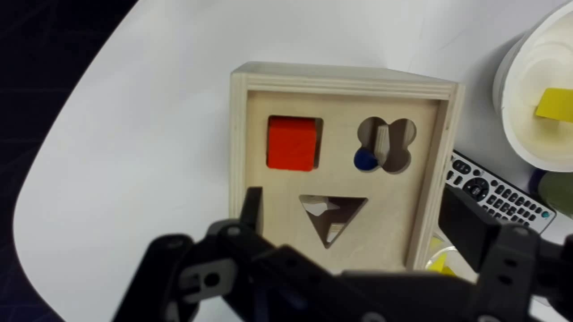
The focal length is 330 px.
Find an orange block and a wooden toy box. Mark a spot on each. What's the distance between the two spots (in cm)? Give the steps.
Orange block: pixel (292, 146), depth ≈ 20.3 cm
Wooden toy box: pixel (339, 178), depth ≈ 22.1 cm
Difference across the image ≈ 3.8 cm
Depth difference = 22.1 - 20.3 = 1.8 cm
Distance = √(difference across the image² + depth difference²) = √(3.8² + 1.8²) = 4.2 cm
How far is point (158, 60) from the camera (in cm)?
31.1
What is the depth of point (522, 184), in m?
0.381
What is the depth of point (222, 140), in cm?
34.1
